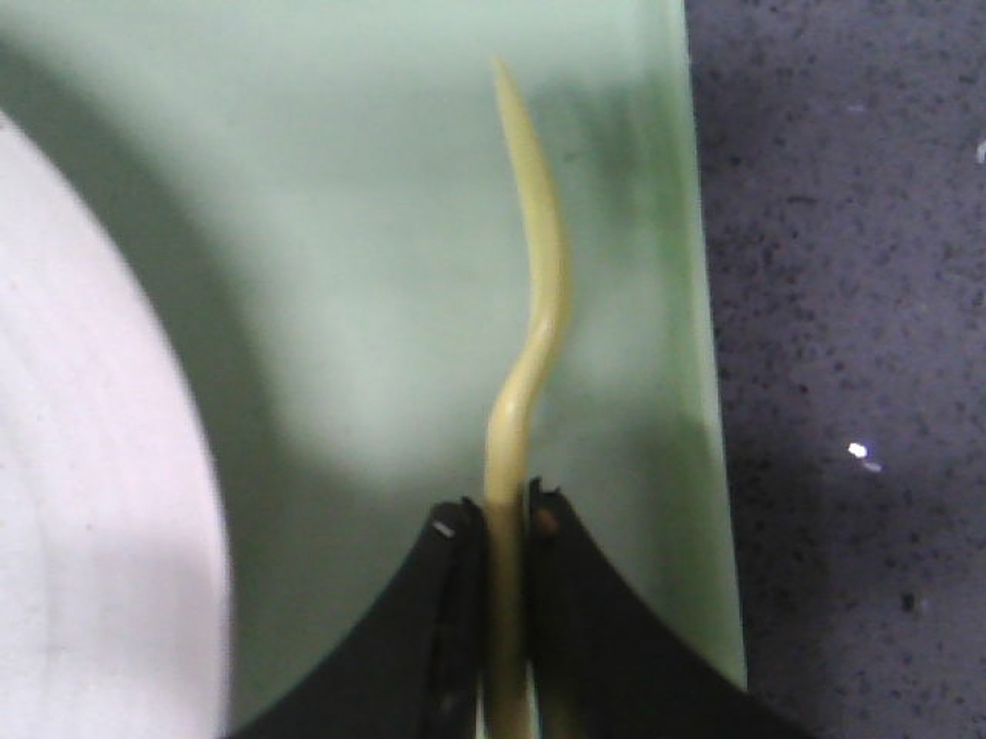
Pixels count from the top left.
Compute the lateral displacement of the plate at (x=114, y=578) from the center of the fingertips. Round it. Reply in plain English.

Roughly 7 cm to the left for the plate at (x=114, y=578).

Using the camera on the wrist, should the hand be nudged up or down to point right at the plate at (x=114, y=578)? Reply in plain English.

Nudge it down.

